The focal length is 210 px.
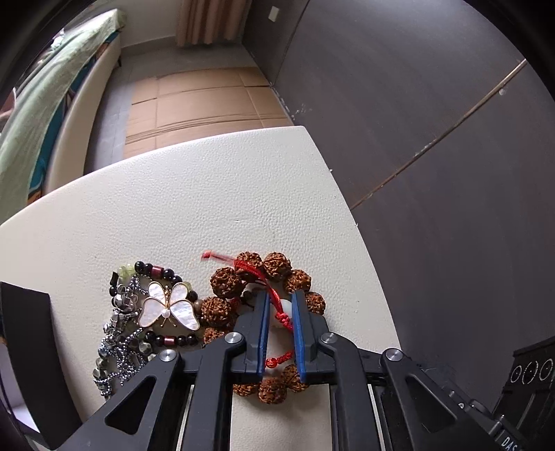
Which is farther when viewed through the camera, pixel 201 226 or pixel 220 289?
pixel 201 226

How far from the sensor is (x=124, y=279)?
11.2 centimetres

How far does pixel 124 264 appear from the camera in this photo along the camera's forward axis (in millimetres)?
119

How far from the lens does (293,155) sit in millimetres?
180

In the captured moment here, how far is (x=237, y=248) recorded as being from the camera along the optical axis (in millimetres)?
145

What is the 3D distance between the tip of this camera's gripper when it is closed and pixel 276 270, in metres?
0.02

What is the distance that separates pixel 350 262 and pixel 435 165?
395mm

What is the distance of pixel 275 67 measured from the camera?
78.8cm

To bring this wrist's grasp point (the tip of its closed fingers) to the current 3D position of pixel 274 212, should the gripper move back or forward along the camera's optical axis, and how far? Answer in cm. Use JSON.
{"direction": "forward", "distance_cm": 2.9}

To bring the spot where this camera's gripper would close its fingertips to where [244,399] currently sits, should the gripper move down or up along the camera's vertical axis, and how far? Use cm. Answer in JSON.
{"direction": "down", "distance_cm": 7.2}

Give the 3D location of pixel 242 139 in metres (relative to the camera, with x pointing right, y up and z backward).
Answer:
(-0.032, 0.090, -0.173)

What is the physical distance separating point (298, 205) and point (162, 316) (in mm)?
127

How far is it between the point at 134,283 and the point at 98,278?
3.5cm

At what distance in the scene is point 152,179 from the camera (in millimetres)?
142

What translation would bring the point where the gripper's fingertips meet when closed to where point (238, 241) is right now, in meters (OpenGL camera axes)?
(-0.028, 0.034, -0.016)

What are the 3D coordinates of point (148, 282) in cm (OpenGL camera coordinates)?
(-8.6, -2.7, -11.9)

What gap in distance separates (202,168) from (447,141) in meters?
0.47

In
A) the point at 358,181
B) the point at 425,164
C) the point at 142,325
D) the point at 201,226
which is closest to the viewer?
the point at 142,325

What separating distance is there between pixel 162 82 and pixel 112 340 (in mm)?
1168

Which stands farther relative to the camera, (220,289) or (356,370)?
(220,289)

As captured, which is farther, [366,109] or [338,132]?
[338,132]

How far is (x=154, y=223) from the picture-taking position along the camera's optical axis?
0.13m

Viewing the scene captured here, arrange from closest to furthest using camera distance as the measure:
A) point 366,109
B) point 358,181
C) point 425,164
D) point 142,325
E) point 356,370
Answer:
point 356,370 < point 142,325 < point 425,164 < point 366,109 < point 358,181

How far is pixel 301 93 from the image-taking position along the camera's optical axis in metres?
0.70

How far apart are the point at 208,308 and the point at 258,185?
100mm

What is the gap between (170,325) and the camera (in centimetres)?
11.4

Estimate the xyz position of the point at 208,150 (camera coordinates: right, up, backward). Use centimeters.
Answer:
(-5.9, 7.6, -16.1)
